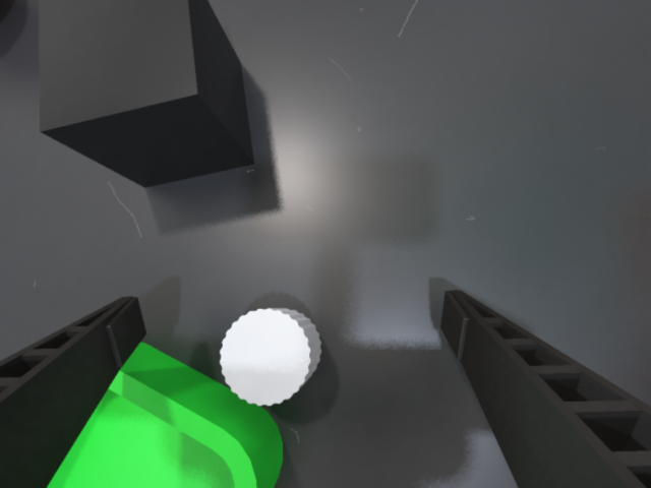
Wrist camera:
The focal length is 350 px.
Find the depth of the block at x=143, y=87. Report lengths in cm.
10.8 cm

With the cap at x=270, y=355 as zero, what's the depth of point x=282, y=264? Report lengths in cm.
3.1 cm

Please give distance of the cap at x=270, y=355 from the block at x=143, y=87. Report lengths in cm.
9.3 cm

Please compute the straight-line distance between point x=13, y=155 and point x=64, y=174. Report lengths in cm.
3.2 cm

